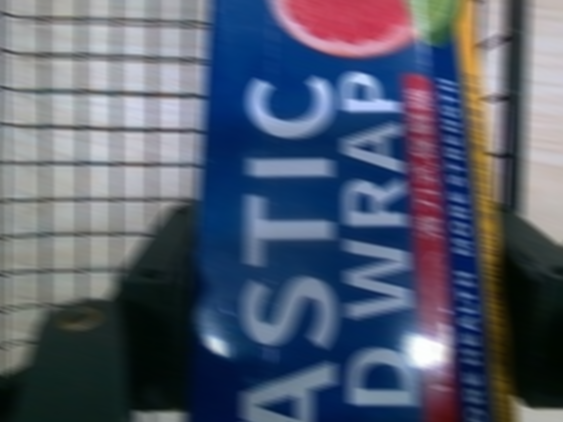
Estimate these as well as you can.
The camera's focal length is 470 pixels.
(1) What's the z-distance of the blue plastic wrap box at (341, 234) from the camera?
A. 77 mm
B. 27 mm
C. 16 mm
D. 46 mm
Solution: A
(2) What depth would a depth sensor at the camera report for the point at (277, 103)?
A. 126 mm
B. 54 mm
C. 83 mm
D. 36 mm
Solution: C
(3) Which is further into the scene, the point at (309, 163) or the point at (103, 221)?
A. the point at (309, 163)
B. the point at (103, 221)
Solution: B
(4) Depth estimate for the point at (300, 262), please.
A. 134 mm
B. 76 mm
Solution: B
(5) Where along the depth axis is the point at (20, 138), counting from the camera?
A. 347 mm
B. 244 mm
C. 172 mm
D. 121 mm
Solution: C
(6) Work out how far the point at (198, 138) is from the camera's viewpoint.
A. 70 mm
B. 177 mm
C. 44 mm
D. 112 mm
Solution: B
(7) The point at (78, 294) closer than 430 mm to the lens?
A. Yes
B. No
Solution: A
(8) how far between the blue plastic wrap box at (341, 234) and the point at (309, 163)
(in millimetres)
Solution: 13 mm
